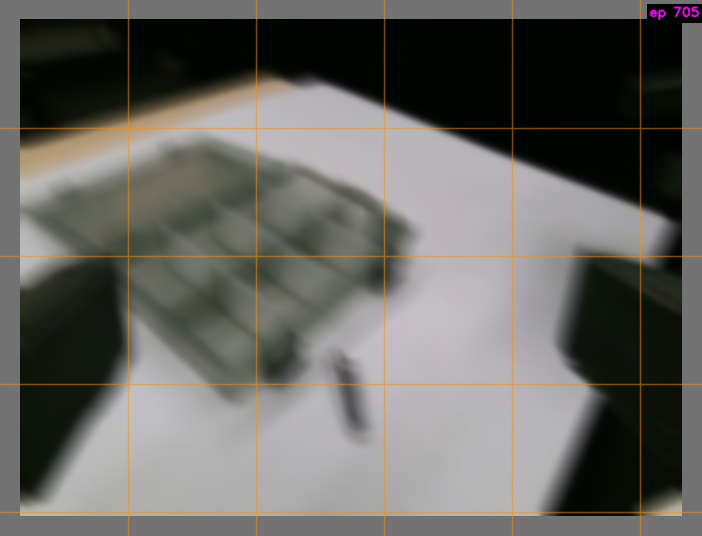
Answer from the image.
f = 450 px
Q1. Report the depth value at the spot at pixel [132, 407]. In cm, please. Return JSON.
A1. {"answer_cm": 25.2}

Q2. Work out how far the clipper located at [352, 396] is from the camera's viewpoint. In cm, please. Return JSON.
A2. {"answer_cm": 27.3}

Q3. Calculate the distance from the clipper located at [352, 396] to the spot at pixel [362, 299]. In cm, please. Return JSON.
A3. {"answer_cm": 9.4}

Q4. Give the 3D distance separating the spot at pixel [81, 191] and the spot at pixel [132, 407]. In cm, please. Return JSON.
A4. {"answer_cm": 22.7}

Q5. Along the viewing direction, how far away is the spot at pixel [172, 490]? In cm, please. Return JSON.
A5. {"answer_cm": 22.2}

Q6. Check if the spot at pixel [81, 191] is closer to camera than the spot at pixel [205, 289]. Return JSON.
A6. {"answer": false}

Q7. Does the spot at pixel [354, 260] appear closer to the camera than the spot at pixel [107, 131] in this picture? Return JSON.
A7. {"answer": true}

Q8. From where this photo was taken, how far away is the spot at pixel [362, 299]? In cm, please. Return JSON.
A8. {"answer_cm": 34.9}

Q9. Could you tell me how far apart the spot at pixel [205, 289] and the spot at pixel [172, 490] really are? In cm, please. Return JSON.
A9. {"answer_cm": 11.9}

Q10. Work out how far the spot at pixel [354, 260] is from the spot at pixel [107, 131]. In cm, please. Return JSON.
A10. {"answer_cm": 36.3}

